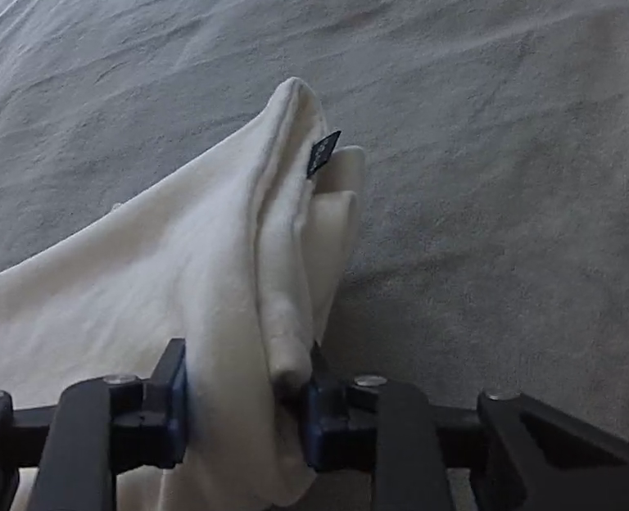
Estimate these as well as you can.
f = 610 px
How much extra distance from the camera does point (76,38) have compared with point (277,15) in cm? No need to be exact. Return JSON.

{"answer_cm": 9}

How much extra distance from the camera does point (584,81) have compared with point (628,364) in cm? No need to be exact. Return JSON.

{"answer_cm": 7}

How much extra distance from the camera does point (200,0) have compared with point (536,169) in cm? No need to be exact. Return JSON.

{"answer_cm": 18}

